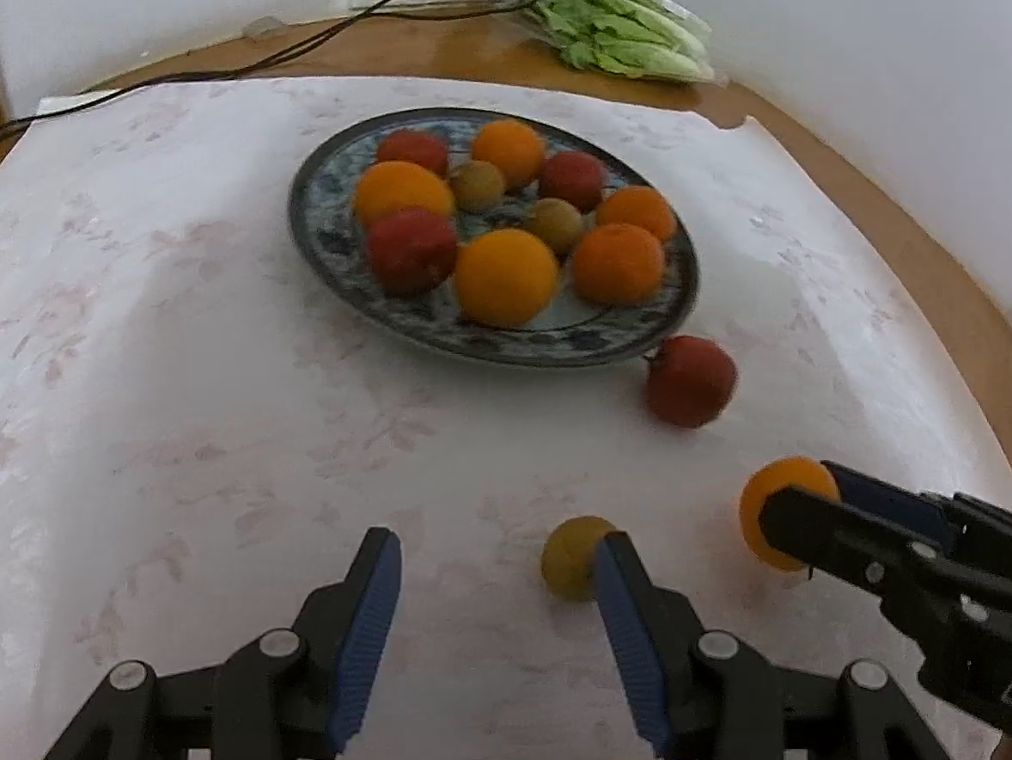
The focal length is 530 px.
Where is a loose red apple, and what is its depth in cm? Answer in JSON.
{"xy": [690, 380], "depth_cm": 17.0}
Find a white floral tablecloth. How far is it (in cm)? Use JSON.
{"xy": [130, 421], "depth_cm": 14.0}
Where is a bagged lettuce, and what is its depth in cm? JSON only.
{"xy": [624, 30], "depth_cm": 38.9}
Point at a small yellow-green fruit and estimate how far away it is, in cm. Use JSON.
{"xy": [574, 556], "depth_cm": 13.2}
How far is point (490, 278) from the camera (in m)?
0.17
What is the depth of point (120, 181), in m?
0.20
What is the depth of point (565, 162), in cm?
21.8
